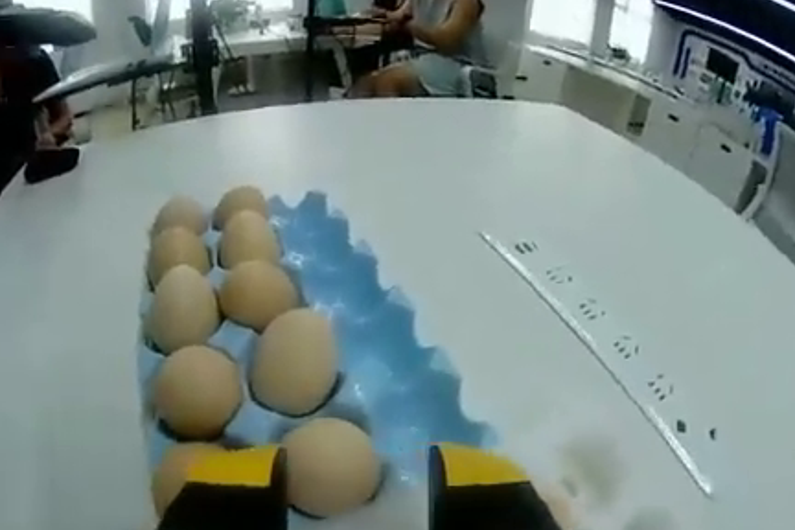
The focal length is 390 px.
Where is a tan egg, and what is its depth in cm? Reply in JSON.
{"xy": [335, 470], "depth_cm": 12.5}
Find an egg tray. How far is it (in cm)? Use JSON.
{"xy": [396, 387], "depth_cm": 18.2}
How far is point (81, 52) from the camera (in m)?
2.919
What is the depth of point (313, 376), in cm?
16.0
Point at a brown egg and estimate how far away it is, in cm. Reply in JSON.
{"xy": [293, 368], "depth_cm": 15.9}
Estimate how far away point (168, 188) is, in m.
0.385
